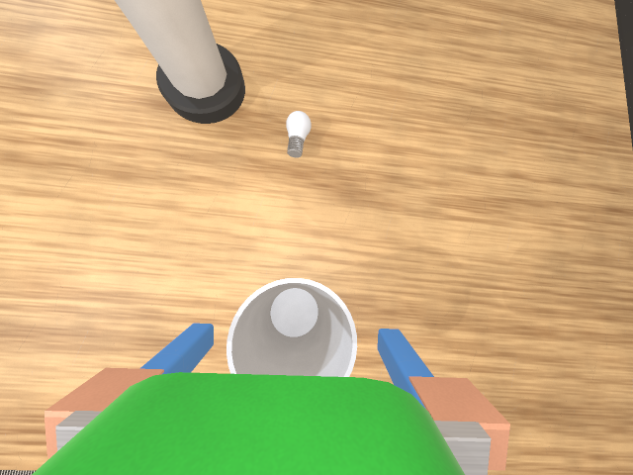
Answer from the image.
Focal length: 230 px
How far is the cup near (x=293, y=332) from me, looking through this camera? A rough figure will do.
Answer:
By my estimate, the cup near (x=293, y=332) is 23 cm from the camera.
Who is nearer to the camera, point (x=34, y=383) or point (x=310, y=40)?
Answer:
Comparing point (x=34, y=383) and point (x=310, y=40), the smaller distance from the camera belongs to point (x=34, y=383).
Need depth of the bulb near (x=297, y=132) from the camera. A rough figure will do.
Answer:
The camera is separated from the bulb near (x=297, y=132) by 24 cm.
